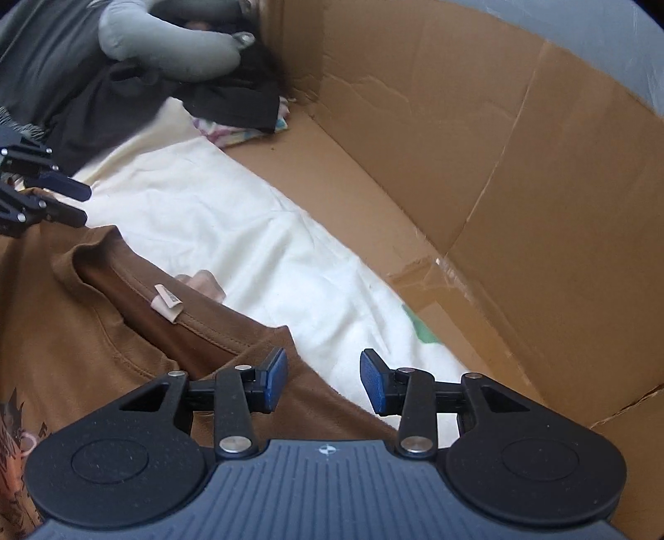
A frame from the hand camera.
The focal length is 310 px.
The white sheet located at x=248, y=233 and point x=272, y=190 differ in depth, and the closer of them is the white sheet located at x=248, y=233.
The z-distance from the camera to the patterned cloth located at x=225, y=134 is 351mm.
The camera depth at point x=490, y=366 is 223mm.
